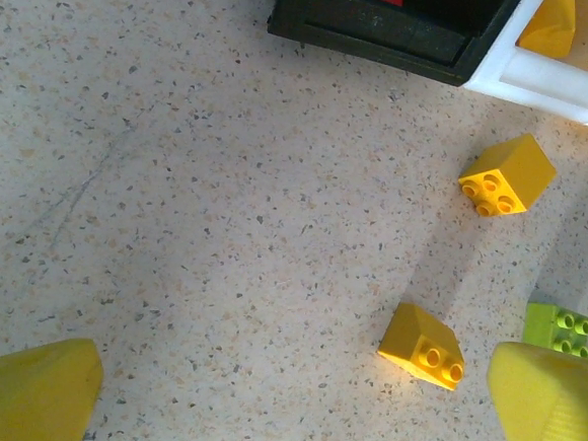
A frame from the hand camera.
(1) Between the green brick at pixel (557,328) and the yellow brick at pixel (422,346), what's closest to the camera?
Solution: yellow brick
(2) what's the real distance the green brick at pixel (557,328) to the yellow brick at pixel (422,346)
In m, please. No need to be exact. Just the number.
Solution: 0.11
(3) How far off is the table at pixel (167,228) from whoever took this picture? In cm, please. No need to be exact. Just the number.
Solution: 19
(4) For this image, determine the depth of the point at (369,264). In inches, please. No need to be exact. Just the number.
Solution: 9
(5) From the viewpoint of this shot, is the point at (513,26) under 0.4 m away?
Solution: Yes.
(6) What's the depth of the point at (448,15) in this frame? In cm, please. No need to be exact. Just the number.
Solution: 23
